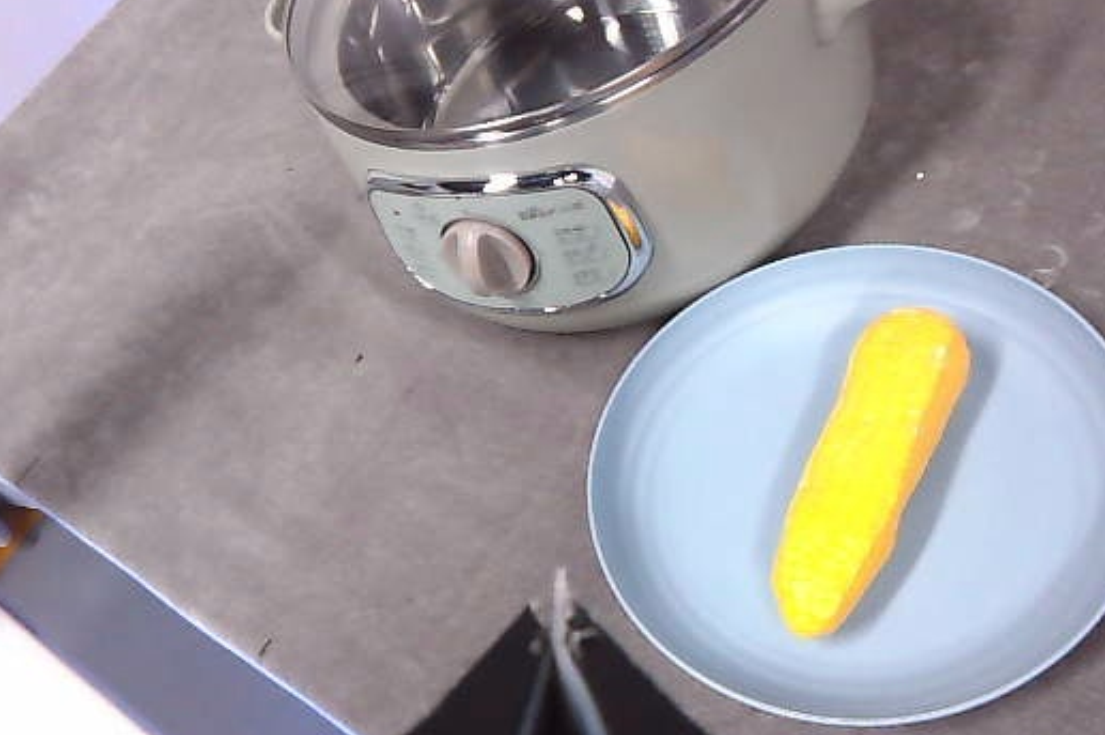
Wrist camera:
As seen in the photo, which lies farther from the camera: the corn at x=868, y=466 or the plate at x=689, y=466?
the plate
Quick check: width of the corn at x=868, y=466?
38 mm
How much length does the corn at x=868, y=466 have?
131 mm
